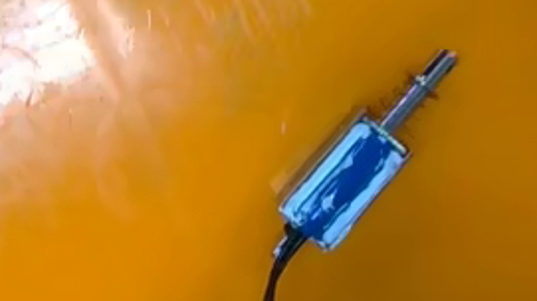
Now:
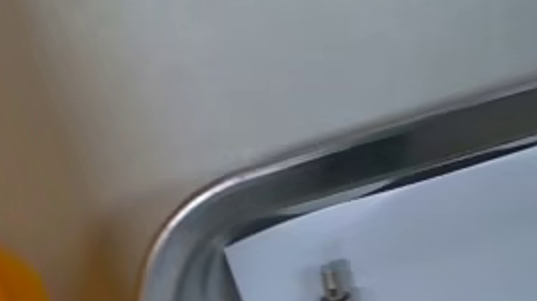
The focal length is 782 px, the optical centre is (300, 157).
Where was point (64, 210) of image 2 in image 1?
out of view
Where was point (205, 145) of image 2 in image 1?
out of view
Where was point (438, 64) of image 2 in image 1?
out of view
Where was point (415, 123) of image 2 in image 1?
out of view
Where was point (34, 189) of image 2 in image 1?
out of view
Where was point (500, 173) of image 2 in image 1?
out of view
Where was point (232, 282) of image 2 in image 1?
out of view
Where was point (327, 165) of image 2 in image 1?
out of view
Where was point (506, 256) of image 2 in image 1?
out of view
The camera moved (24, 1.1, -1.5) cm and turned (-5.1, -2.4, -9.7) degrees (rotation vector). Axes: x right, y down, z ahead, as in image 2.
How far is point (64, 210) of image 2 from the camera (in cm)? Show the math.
Match in image 1: out of view, so can't triangulate
Depth by eye: about 22.1 cm
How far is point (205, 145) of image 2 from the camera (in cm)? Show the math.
Match in image 1: out of view, so can't triangulate
Depth by eye: about 21.8 cm
